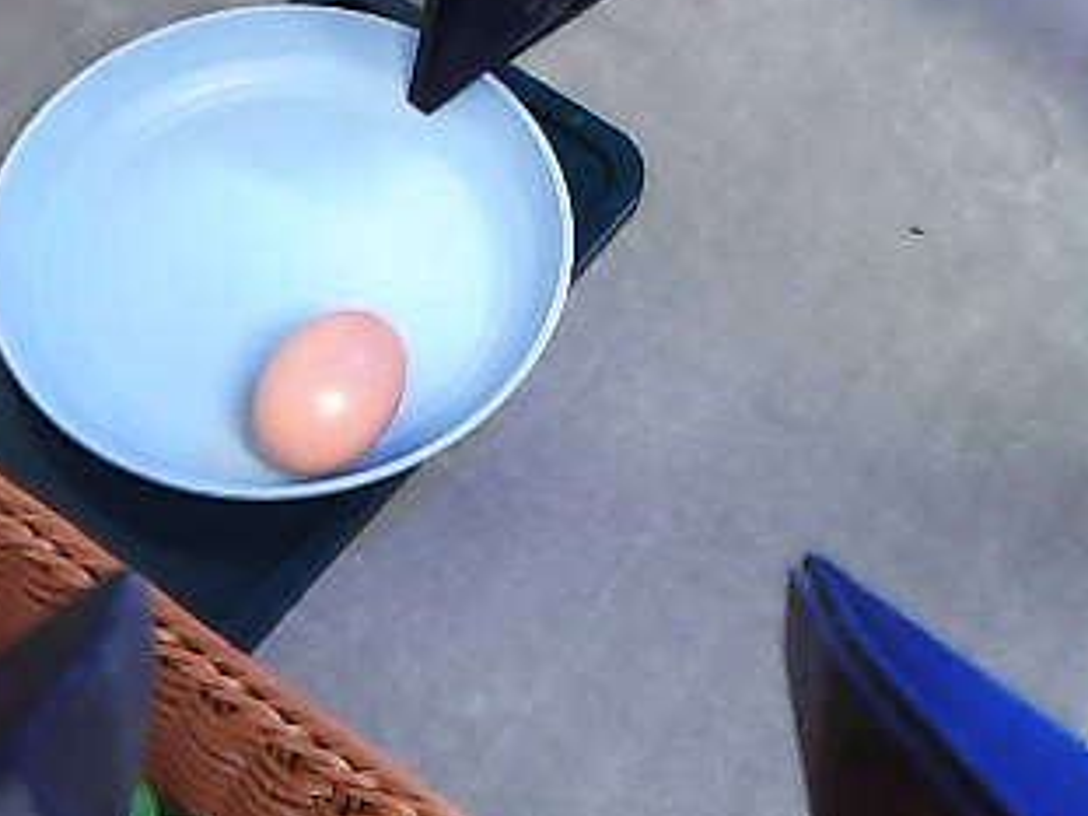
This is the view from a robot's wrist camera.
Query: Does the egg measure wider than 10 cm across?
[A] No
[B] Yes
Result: [A] No
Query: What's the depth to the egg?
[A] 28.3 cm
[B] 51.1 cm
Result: [B] 51.1 cm
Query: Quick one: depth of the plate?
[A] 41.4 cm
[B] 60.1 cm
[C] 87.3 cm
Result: [B] 60.1 cm
